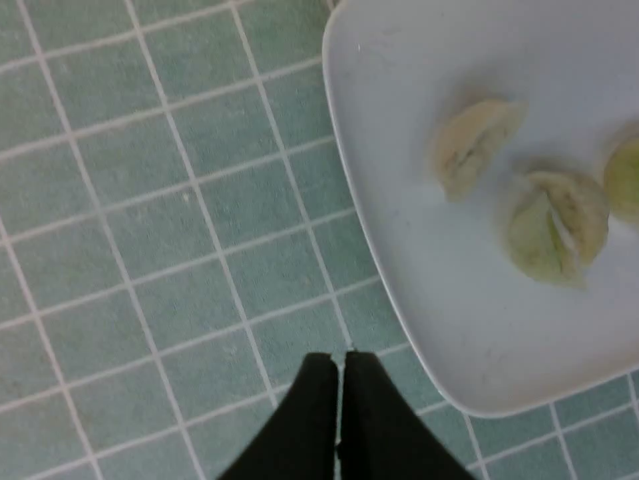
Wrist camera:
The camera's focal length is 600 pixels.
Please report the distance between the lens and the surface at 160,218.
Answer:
Somewhere near 0.304 m.
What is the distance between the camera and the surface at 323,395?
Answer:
0.096 m or so.
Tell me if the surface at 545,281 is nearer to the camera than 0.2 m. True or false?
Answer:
False.
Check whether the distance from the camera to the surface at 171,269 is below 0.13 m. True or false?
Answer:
False.
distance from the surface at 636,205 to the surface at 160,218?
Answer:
Roughly 0.244 m in a straight line.
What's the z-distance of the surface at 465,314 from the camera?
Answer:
I'd estimate 0.316 m.
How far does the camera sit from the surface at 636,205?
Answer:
That's 0.311 m.
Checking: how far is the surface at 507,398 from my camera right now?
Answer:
I'd say 0.315 m.
